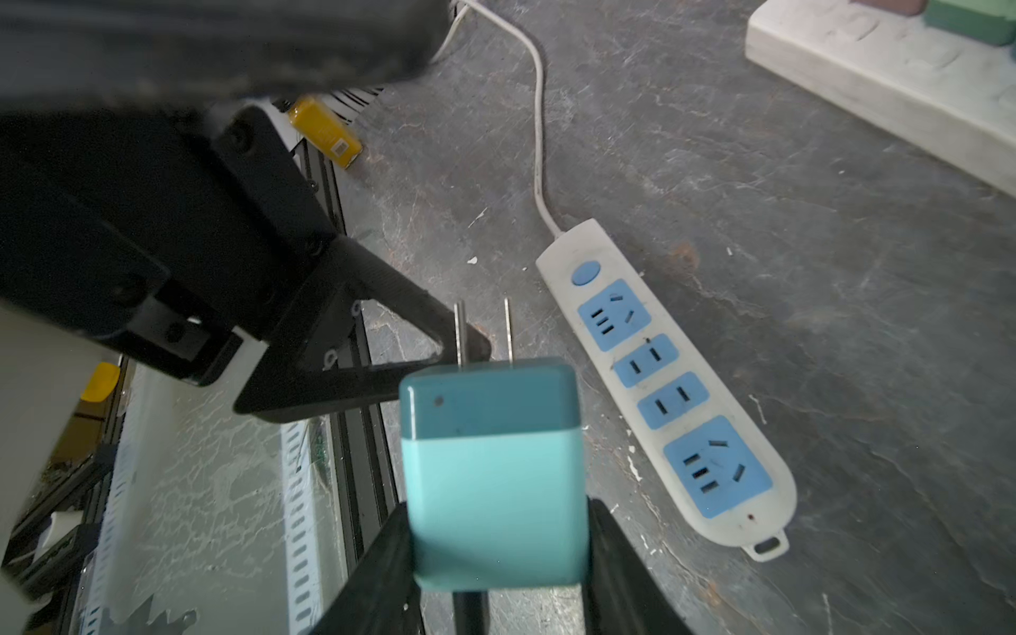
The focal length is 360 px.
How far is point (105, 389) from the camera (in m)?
0.652
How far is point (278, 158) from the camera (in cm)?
11.2
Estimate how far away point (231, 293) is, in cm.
11.6
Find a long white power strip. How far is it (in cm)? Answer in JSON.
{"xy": [717, 464], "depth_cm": 17.0}
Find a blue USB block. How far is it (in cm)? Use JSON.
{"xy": [492, 431], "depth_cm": 7.6}
